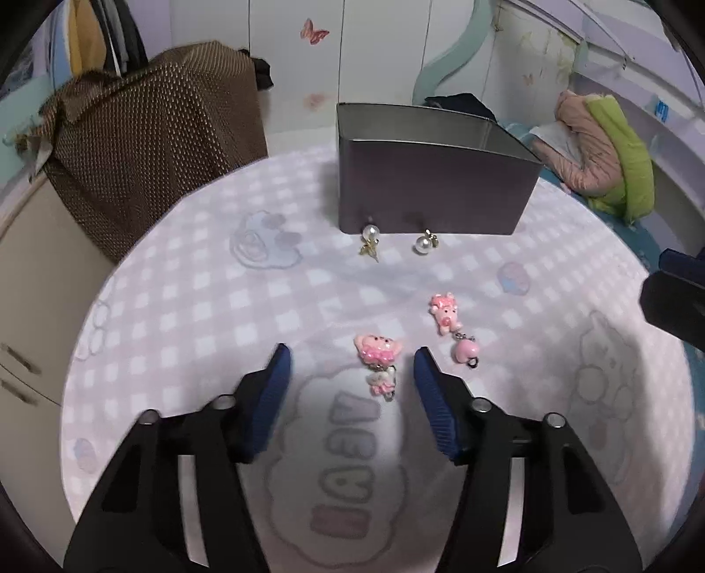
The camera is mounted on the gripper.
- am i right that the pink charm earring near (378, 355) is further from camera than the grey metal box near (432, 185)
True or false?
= False.
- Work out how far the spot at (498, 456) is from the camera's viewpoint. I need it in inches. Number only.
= 2.0
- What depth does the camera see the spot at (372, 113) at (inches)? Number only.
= 7.6
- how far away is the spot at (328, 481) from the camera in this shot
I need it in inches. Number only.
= 3.5
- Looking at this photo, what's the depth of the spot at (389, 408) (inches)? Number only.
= 4.4
